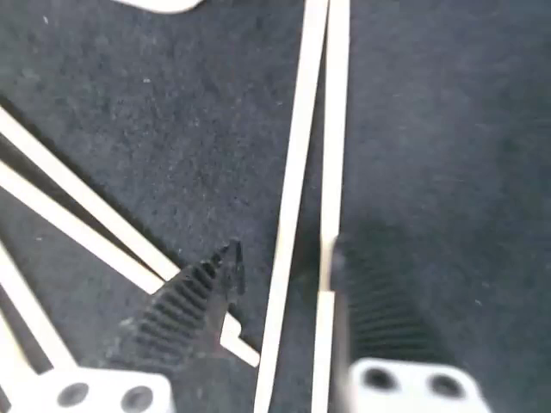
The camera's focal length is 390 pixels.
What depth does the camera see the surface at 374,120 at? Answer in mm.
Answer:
Around 138 millimeters
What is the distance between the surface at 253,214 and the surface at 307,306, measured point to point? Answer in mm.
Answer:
Around 42 millimeters
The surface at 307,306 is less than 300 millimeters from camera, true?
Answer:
Yep
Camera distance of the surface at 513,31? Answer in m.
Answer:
Around 0.133 meters
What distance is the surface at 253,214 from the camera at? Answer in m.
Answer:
Around 0.143 meters
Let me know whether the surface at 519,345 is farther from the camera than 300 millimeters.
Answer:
Nope
